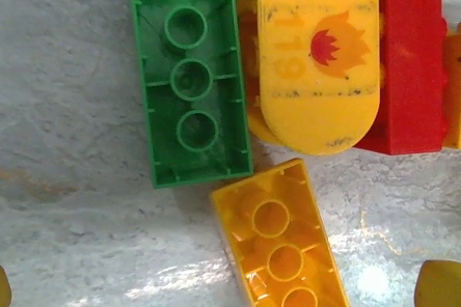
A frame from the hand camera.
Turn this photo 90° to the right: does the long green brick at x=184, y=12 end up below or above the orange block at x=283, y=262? above
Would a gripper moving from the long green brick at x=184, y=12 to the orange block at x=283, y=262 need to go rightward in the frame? yes
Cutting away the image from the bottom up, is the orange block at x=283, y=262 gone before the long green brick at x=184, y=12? yes
